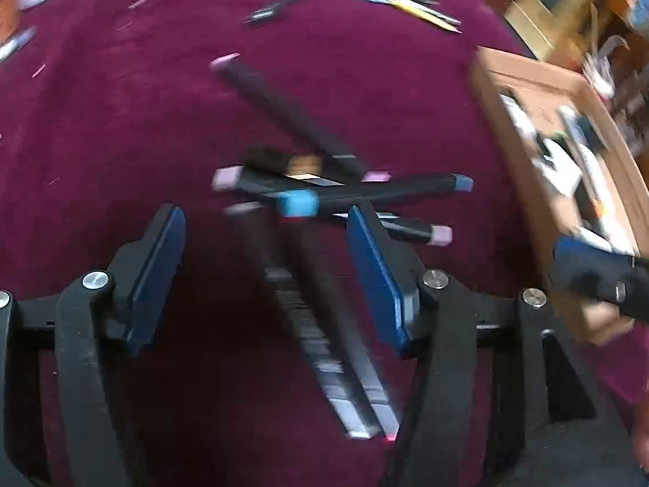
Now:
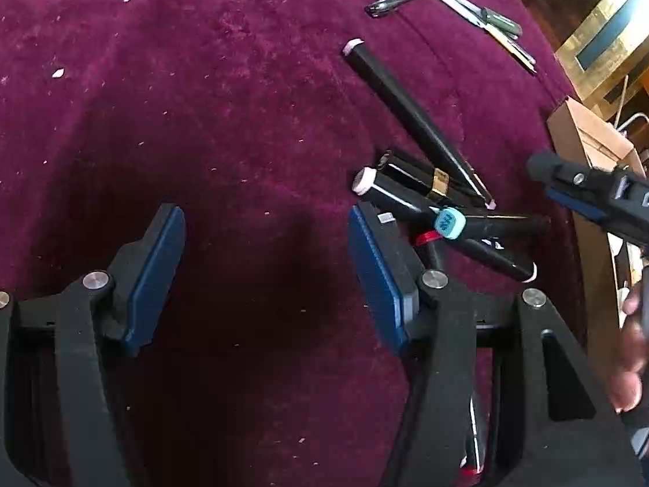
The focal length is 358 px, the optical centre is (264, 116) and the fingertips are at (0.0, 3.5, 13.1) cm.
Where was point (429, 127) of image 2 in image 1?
[299, 117]
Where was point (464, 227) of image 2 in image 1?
[321, 203]
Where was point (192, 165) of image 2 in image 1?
[90, 197]
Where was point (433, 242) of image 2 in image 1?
[304, 223]
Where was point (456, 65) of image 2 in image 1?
[351, 49]
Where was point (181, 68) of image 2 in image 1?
[78, 120]
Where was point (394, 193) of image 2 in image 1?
[262, 185]
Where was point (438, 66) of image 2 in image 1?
[330, 55]
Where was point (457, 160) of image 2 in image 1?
[329, 142]
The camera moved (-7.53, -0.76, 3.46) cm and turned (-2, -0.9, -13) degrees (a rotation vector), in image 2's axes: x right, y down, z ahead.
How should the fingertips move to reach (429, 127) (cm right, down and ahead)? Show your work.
Same point in image 1: (299, 117)
Lens distortion: too large to triangulate
Depth by eye: about 20.5 cm
Right of the camera: about 10.2 cm
Down from the camera: about 0.7 cm
Offset = (right, down, depth) - fingertips = (10.2, 0.7, 20.5) - (0.0, 3.5, 13.1) = (10.2, -2.8, 7.4) cm
Between the fingers? no
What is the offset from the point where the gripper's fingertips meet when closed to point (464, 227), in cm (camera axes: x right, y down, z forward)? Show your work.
Same point in image 1: (321, 203)
Lens distortion: too large to triangulate
Depth by eye: about 14.1 cm
Right of the camera: about 9.3 cm
Down from the camera: about 5.1 cm
Offset = (right, down, depth) - fingertips = (9.3, 5.1, 14.1) - (0.0, 3.5, 13.1) = (9.3, 1.6, 1.0) cm
Between the fingers? no
